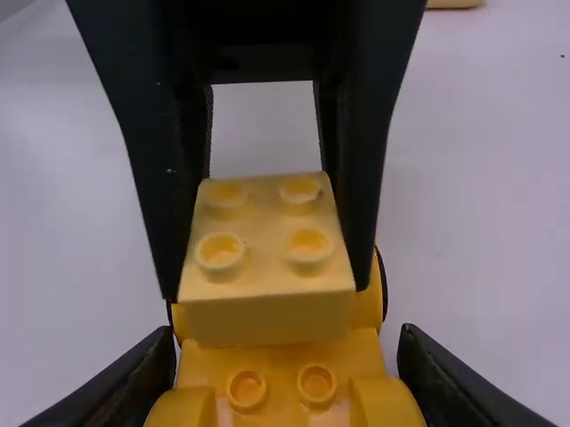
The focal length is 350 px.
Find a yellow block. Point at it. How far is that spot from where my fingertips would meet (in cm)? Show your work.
Where the fingertips would meet: pixel (288, 345), depth ≈ 9.5 cm
Yellow block: pixel (268, 279), depth ≈ 7.0 cm
Ahead = object depth - fingertip depth = 7.0 - 9.5 = -2.5 cm
Right of the fingertips ≈ -0.4 cm
Down from the fingertips ≈ -2.2 cm
Distance = sqrt(ahead^2 + right^2 + down^2) = sqrt((-2.5)^2 + (-0.4)^2 + (-2.2)^2) = 3.4 cm
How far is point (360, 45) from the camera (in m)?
0.065
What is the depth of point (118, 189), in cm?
16.5
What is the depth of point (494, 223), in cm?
14.6
